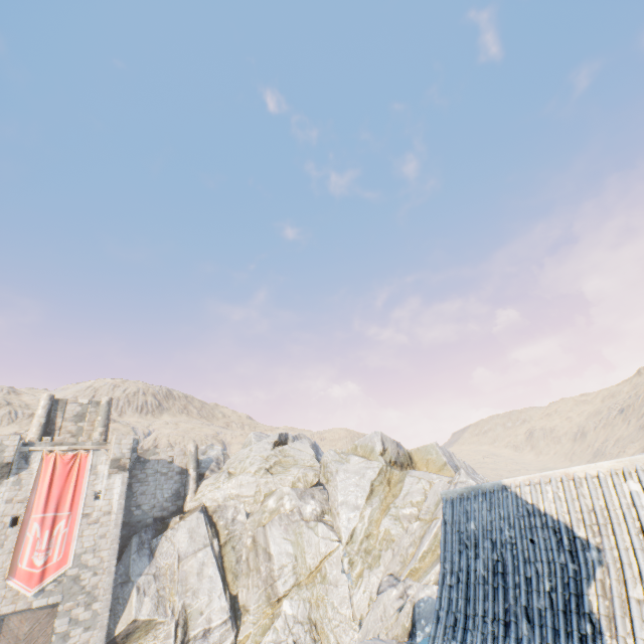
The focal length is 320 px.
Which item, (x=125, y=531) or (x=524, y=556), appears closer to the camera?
(x=524, y=556)

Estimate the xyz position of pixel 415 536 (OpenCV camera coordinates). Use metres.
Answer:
(6.38, 14.72, 22.06)

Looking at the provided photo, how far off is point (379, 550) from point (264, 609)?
9.57 meters

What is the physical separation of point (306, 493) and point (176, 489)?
513 inches

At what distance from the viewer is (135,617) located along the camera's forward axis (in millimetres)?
23047

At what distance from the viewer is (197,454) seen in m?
33.7

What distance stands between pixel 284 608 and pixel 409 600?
9.92 meters

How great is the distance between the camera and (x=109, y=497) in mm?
25734

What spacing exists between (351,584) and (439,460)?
14.4 meters

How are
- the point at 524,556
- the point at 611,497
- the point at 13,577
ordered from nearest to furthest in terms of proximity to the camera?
the point at 611,497, the point at 524,556, the point at 13,577

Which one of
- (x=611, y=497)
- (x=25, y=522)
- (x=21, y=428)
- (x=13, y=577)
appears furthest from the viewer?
(x=21, y=428)

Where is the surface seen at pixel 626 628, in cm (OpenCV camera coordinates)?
(392, 394, 414)

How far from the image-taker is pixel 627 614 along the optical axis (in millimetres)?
4227

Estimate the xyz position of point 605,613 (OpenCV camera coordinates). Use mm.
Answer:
(3838, 3947, 4363)

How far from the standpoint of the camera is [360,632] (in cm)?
1850

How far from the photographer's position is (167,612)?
23859 mm

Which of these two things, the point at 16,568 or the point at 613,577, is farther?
the point at 16,568

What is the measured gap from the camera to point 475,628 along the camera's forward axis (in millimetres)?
5289

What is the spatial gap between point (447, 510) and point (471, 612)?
2021mm

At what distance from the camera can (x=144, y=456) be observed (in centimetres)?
3108

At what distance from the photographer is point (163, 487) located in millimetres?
30766

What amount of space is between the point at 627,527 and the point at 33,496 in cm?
3274
